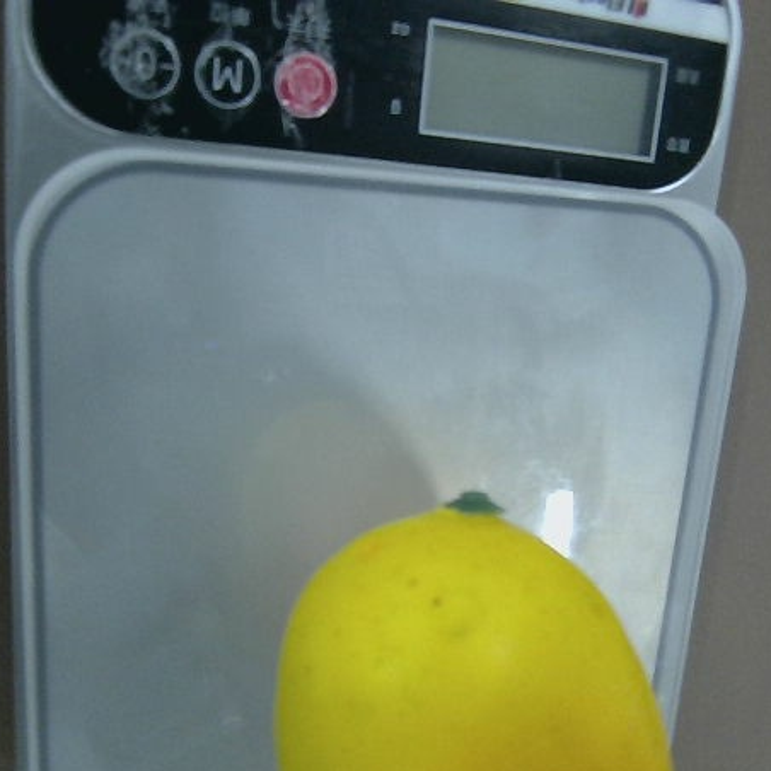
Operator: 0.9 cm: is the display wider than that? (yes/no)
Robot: yes
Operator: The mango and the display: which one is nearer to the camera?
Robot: the mango
